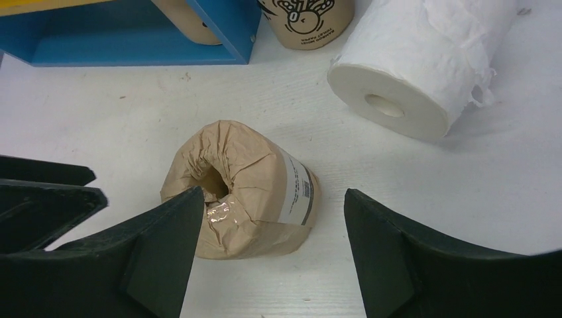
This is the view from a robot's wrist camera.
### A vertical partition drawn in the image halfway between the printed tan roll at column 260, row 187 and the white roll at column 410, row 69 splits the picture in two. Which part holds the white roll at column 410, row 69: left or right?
right

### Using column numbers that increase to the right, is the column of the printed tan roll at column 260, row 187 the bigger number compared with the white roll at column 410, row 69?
no

